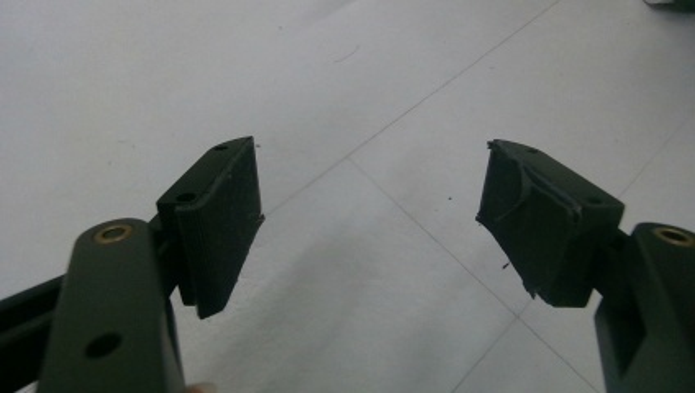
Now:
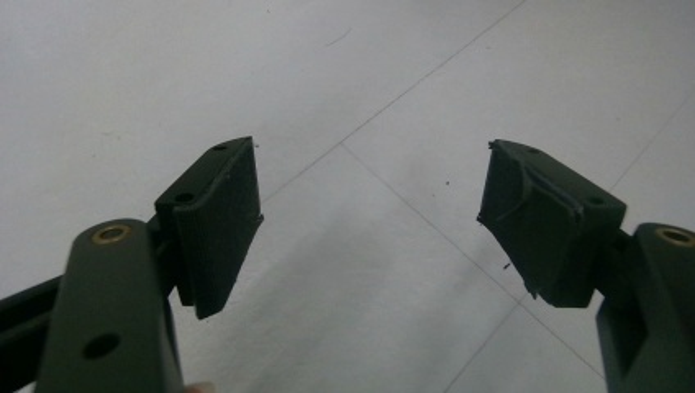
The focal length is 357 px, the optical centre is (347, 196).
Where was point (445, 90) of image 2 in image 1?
[449, 108]
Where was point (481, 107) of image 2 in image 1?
[483, 125]
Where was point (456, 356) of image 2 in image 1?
[455, 367]
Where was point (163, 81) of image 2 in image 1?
[177, 92]
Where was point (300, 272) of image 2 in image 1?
[306, 281]
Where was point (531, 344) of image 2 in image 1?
[529, 358]
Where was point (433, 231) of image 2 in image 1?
[435, 245]
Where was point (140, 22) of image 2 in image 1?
[157, 35]
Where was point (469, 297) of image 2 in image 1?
[469, 310]
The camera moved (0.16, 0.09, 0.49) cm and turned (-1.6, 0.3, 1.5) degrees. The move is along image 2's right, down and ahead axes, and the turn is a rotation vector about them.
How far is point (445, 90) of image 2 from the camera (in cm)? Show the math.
Match in image 1: (449, 108)
Lens distortion: small
With the camera's turn undone = (449, 108) rotated by (1.6, -0.3, -1.5) degrees = (445, 95)
Shift in y = 95 - 90 = 5 px, too small to triangulate
Depth by eye ≈ 16.7 cm
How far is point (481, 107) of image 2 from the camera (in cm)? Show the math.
Match in image 1: (483, 125)
Lens distortion: small
With the camera's turn undone = (483, 125) rotated by (1.6, -0.3, -1.5) degrees = (480, 111)
Shift in y = 111 - 107 = 4 px, too small to triangulate
Depth by eye ≈ 16.2 cm
